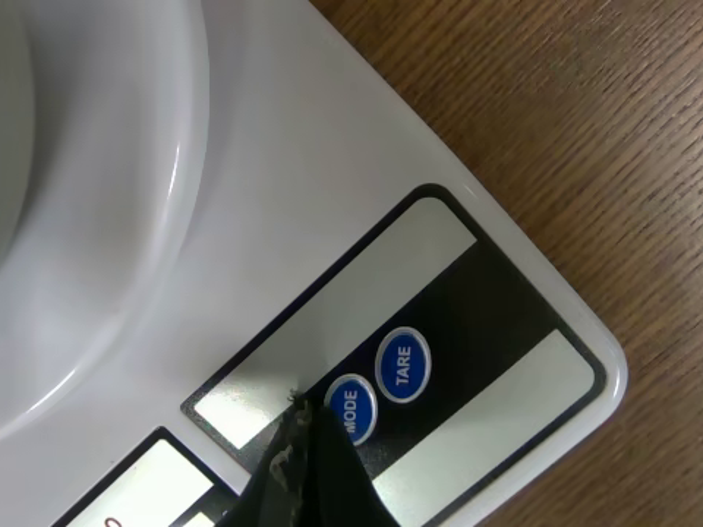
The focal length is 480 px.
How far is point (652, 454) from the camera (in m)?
0.109
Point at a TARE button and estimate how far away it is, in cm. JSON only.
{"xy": [403, 356], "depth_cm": 9.5}
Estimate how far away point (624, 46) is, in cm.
10.4
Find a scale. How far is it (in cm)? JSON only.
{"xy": [355, 249], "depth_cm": 9.2}
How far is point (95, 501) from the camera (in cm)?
10.2
